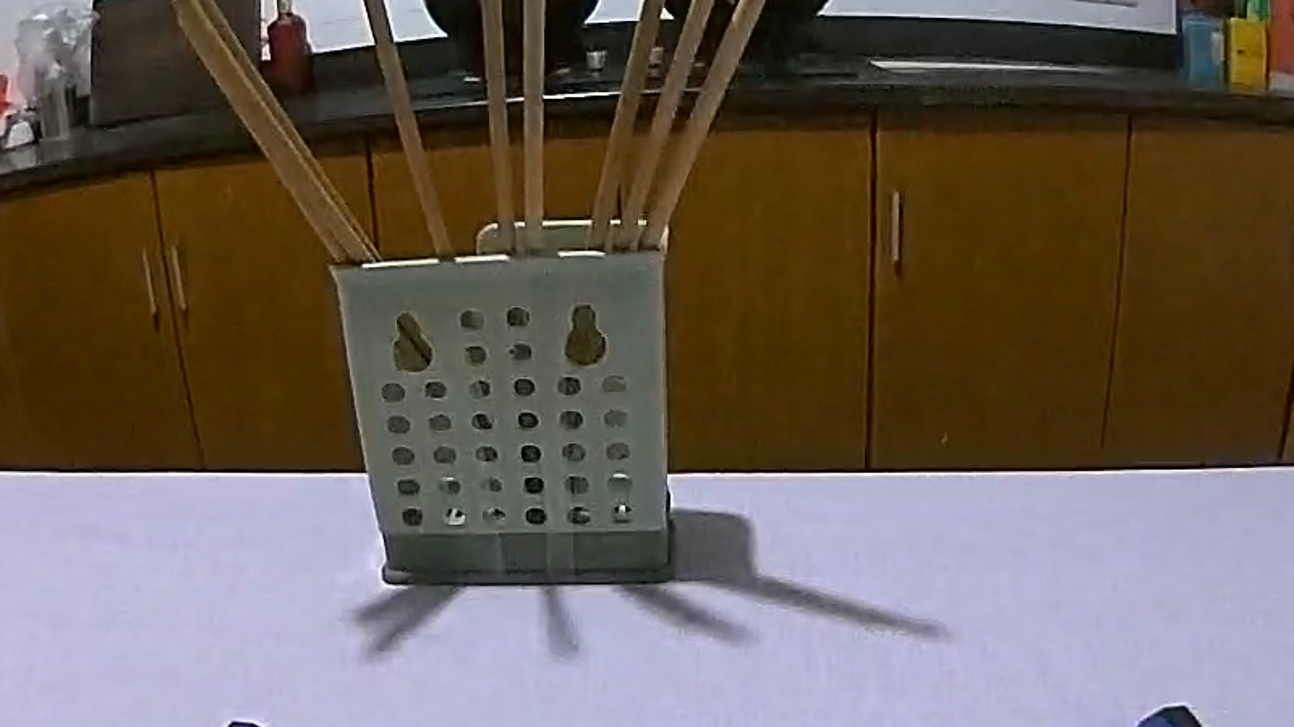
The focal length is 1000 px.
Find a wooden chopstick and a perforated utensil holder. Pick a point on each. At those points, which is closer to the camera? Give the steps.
Wooden chopstick: pixel (698, 128), depth ≈ 34.2 cm
Perforated utensil holder: pixel (510, 384), depth ≈ 39.4 cm
Compare the depths: 34.2 < 39.4
Answer: wooden chopstick
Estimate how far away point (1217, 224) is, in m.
1.49
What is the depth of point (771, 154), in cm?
144.3
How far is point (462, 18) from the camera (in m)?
1.54
